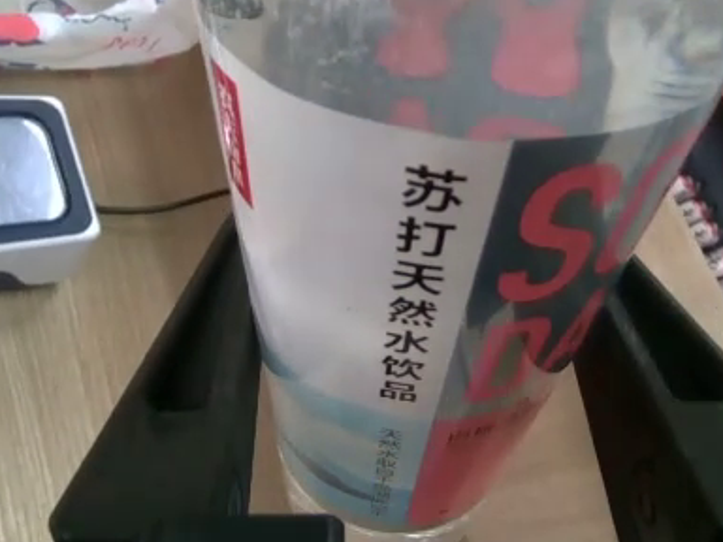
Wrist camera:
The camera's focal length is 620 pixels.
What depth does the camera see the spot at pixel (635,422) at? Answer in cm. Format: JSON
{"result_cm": 8.5}
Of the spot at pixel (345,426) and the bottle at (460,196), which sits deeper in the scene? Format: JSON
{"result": "spot at pixel (345,426)"}
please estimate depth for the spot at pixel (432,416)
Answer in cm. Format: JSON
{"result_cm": 8.9}
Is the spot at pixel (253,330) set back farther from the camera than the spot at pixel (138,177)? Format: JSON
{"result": false}
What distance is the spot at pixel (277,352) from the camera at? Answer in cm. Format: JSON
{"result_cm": 9.3}
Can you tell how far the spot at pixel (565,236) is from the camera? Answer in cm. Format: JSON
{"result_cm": 6.5}
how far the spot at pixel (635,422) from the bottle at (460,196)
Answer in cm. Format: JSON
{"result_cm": 4.7}
